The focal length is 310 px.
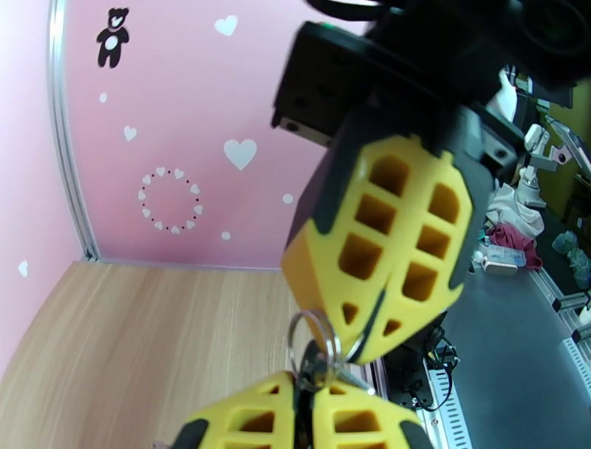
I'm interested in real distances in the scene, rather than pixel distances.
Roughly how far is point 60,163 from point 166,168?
32.8cm

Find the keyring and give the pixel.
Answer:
[315, 341]

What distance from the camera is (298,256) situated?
8.4cm

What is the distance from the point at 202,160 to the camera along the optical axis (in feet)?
2.075

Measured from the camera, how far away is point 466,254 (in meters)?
0.084

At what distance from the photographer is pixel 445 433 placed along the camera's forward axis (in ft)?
1.132

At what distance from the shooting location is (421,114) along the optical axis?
0.284 ft

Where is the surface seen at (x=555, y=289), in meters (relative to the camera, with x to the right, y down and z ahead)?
(0.676, 0.155, 0.597)

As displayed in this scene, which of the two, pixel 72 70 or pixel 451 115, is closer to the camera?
pixel 451 115

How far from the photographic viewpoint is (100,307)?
1.768 feet

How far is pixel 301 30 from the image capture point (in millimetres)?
80

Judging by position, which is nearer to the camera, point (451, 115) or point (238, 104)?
point (451, 115)

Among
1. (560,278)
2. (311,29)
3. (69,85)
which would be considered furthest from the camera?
(560,278)

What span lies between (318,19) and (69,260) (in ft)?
2.761

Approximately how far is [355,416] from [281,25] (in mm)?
618

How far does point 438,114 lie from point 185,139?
0.619 meters

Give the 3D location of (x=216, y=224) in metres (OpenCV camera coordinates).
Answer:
(-0.201, -0.015, 0.708)

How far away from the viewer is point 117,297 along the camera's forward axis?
22.59 inches
